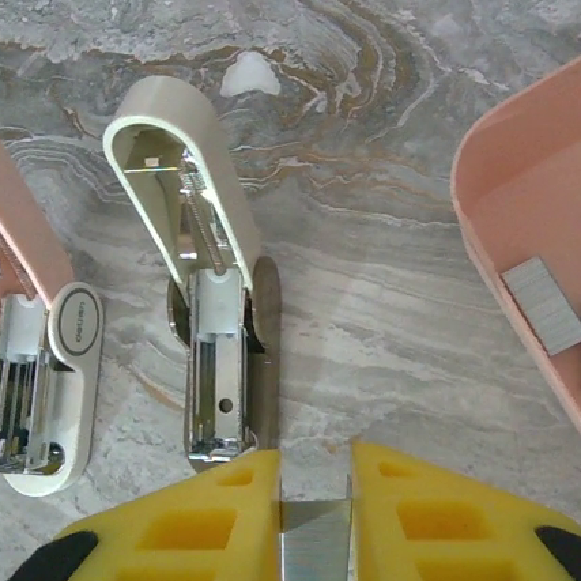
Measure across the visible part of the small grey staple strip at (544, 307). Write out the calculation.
True size ≈ 2.6 cm
Edges: (519, 266), (569, 345)
Apparent size = √((569 - 519)² + (345 - 266)²) = 93 px
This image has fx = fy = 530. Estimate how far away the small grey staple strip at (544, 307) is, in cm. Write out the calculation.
Depth = focal length · true size / apparent size = 530 · 2.6 / 93 = 14.8 cm
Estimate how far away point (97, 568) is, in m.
0.057
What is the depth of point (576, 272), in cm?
15.4
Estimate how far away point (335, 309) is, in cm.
16.5
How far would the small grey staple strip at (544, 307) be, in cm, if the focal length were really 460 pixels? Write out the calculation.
Depth = focal length · true size / apparent size = 460 · 2.6 / 93 = 12.9 cm
